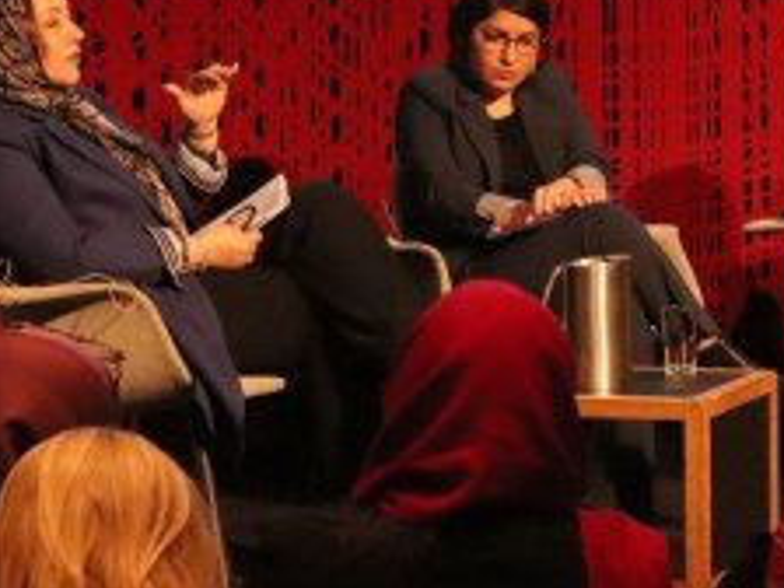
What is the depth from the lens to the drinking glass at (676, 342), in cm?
419.9
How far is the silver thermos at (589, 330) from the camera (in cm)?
402.7
